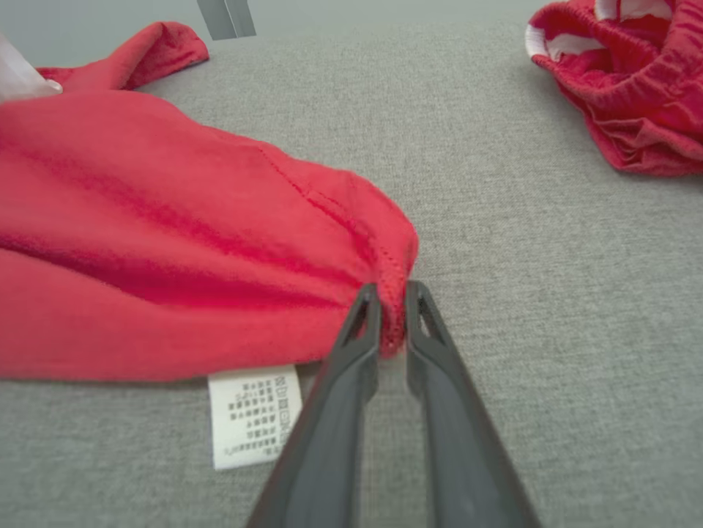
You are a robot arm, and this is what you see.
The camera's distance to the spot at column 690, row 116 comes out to twelve centimetres.
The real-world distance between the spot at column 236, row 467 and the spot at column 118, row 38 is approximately seventy-three centimetres.
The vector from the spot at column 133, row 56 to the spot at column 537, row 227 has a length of twenty-six centimetres.
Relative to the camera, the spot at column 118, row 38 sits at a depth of fifty-nine centimetres.
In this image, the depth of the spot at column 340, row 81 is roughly twenty-two centimetres.
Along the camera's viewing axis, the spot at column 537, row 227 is fourteen centimetres out.
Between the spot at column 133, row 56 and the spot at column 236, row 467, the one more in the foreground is the spot at column 236, row 467.
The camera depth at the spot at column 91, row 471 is eleven centimetres.
